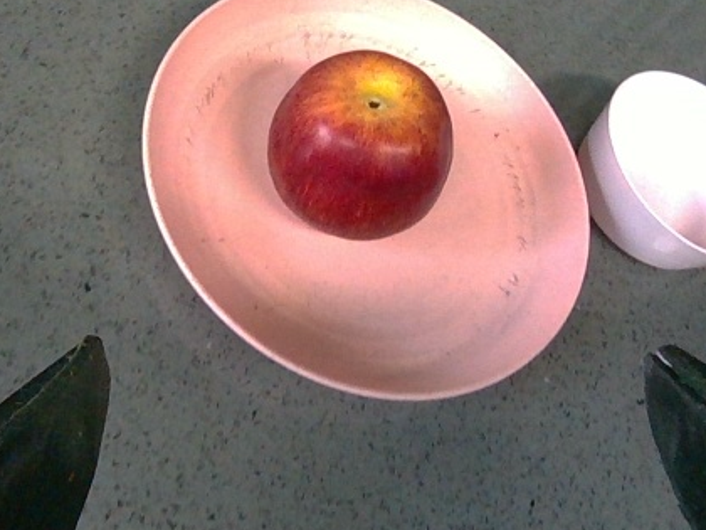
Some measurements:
| lens-to-point at (382, 355) distance | 30 centimetres |
| camera proximity the point at (353, 78) vs the point at (76, 401) | the point at (76, 401) |
| depth of the point at (441, 512) | 29 centimetres |
